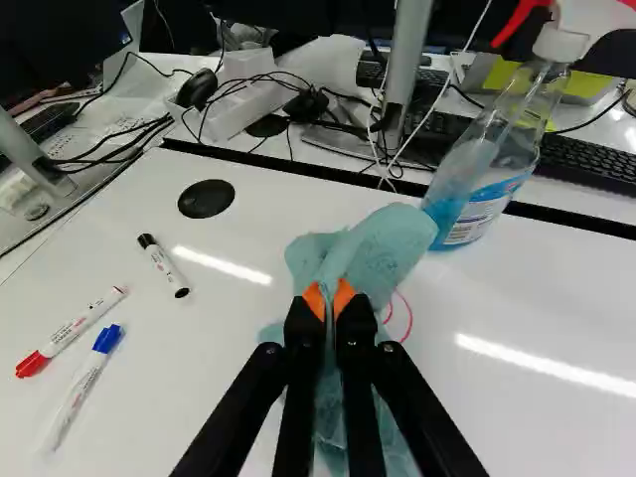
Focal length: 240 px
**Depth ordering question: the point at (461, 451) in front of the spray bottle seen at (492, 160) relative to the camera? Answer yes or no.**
yes

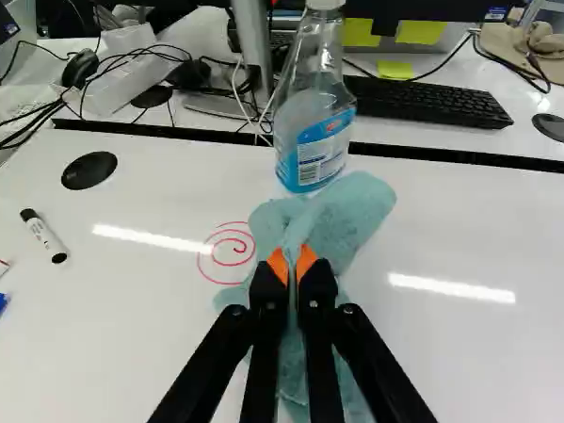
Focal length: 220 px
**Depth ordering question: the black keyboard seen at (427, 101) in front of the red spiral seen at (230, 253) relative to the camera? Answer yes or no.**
no

